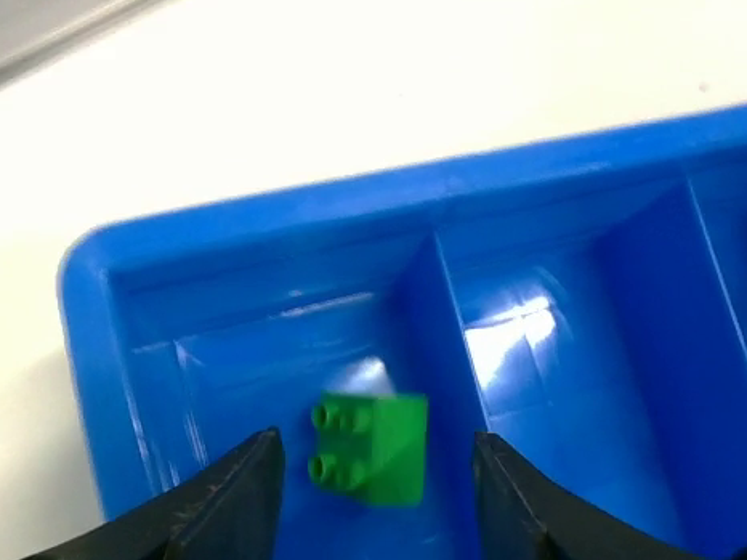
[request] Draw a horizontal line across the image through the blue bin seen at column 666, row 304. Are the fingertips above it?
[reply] no
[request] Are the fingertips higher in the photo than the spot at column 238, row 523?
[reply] yes
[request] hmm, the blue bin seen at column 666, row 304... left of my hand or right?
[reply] right
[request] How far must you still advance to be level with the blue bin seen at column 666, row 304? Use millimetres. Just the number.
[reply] 72
